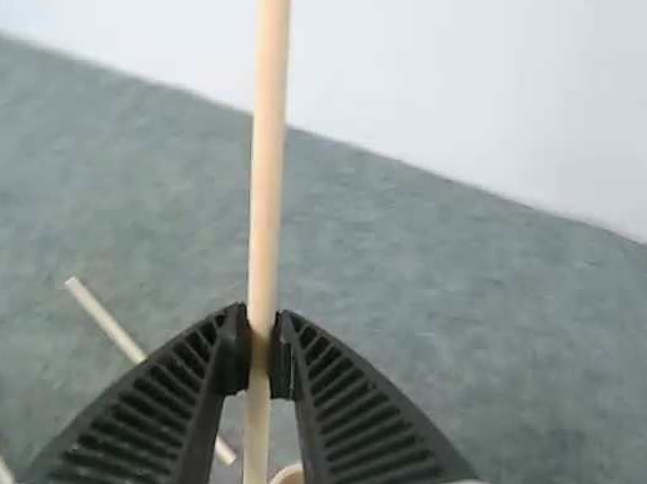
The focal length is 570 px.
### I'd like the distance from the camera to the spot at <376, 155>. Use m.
Maybe 0.544 m.

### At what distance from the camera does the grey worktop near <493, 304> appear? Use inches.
17.9 in from the camera.

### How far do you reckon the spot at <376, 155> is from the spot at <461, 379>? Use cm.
About 22.7 cm apart.

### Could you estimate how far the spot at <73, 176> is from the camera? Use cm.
Approximately 51.6 cm.

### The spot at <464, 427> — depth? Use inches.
15.7 in or so.

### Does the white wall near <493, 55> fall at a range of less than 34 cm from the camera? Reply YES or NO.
NO.

